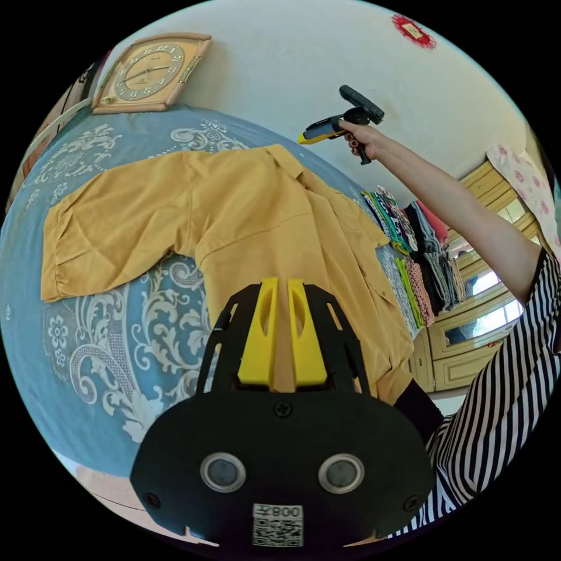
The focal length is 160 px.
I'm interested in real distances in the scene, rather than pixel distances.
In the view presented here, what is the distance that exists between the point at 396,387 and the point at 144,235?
0.64 metres

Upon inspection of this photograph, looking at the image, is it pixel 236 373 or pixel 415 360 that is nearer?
pixel 236 373

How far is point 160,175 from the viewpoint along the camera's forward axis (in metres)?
0.21

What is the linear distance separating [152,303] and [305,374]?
0.638 ft

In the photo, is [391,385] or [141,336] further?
[391,385]

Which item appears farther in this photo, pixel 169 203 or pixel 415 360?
pixel 415 360

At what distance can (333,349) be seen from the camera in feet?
0.24

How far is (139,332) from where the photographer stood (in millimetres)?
139

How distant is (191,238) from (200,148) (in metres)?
0.31

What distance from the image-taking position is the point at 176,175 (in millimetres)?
230

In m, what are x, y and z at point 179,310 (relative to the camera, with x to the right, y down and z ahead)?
(-0.129, 0.029, 0.177)

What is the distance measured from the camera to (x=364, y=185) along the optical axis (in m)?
1.04

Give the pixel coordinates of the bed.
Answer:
(35, 246)

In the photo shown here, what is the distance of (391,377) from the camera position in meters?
0.34

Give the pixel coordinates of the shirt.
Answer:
(245, 205)

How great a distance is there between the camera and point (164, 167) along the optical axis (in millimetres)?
219

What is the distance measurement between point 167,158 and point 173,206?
0.533ft

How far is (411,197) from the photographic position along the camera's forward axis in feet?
3.86

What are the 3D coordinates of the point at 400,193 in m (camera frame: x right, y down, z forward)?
(1.078, -0.848, 1.136)
